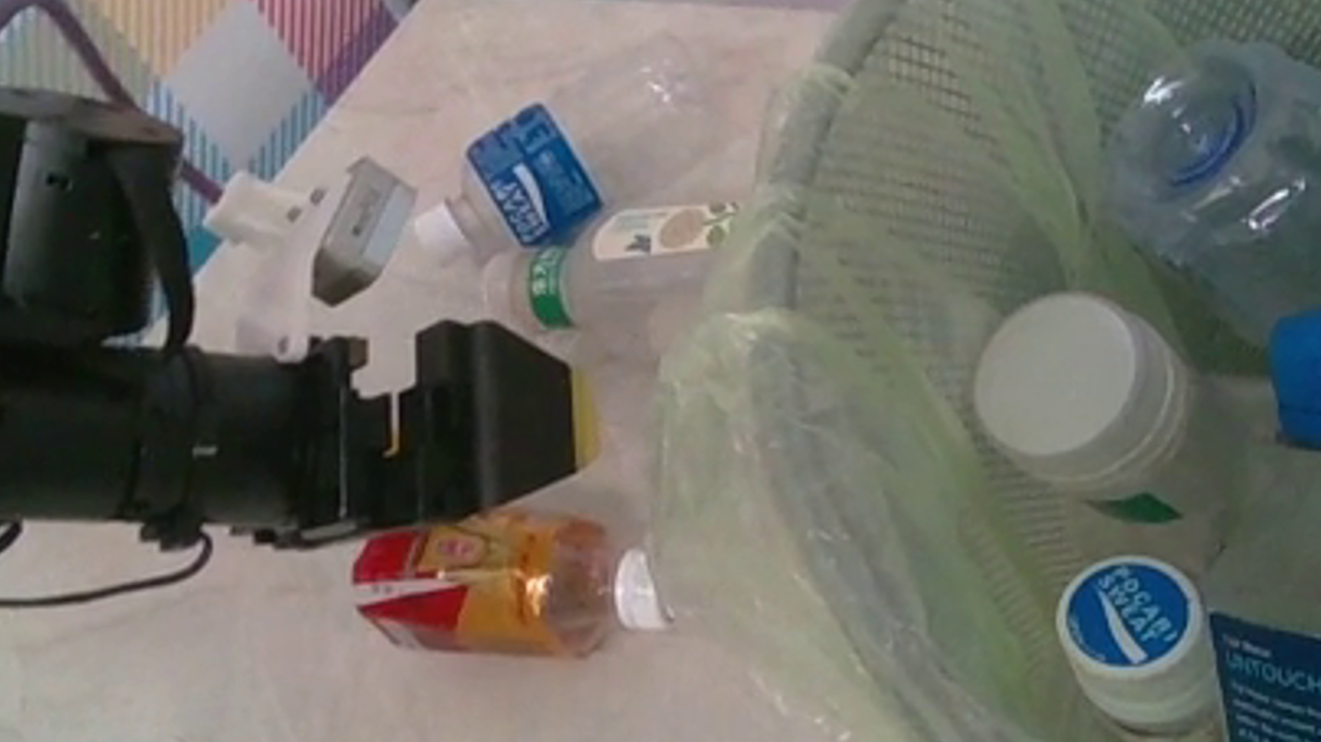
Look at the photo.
### What's the minimum gripper opening that fits around the white cap near x=1129, y=616? A rough figure will do. Write numbers in words.
One inch

